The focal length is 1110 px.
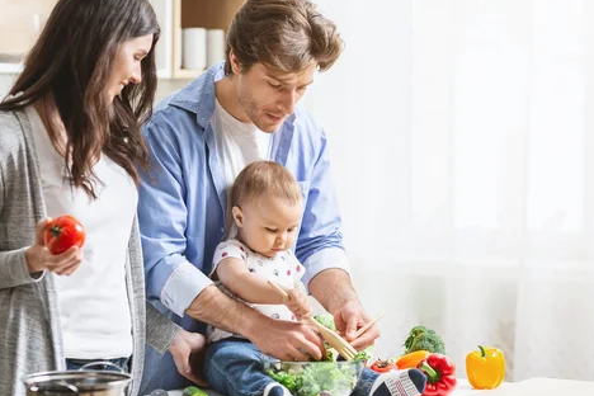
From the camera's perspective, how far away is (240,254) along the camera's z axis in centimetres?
221

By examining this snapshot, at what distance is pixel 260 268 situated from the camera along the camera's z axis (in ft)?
7.27

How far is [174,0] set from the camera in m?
3.70

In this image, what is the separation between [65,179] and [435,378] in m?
0.77

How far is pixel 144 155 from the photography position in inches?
85.7

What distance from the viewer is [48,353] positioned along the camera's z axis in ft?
6.38

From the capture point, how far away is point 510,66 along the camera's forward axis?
3284mm

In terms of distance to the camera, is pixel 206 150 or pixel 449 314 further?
pixel 449 314

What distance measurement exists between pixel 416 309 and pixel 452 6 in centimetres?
95

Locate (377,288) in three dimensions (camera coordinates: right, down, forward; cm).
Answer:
(26, 30, 364)

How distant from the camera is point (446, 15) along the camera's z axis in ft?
11.3

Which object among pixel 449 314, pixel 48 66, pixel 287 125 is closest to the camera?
pixel 48 66

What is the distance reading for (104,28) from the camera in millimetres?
2016

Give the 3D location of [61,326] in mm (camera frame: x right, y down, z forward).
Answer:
(-418, 229, 1964)

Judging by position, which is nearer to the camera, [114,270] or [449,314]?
[114,270]

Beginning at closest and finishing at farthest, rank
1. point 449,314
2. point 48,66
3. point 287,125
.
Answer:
point 48,66 < point 287,125 < point 449,314

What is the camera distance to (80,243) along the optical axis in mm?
1693

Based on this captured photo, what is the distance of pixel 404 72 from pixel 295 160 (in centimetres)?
125

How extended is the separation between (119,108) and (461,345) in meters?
1.59

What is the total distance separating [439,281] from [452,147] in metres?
0.42

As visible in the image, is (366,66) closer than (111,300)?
No

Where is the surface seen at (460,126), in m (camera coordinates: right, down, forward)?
(0.50, -0.22, 3.41)

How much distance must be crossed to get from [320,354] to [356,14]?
75.0 inches
